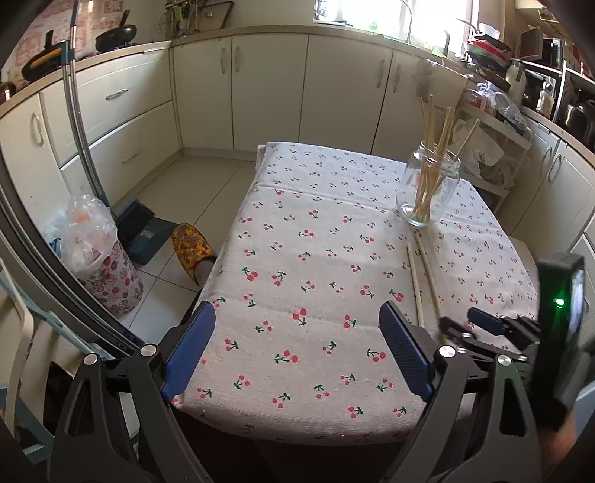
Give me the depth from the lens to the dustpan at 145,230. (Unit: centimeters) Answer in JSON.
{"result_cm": 75.5}

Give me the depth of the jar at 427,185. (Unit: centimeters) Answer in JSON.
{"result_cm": 27.5}

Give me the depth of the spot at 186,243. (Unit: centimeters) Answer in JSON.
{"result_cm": 68.3}

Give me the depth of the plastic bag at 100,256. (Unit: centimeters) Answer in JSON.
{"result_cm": 43.0}

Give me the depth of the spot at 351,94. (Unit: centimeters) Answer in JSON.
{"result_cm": 87.1}

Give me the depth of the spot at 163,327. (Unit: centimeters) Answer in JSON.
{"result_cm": 59.0}

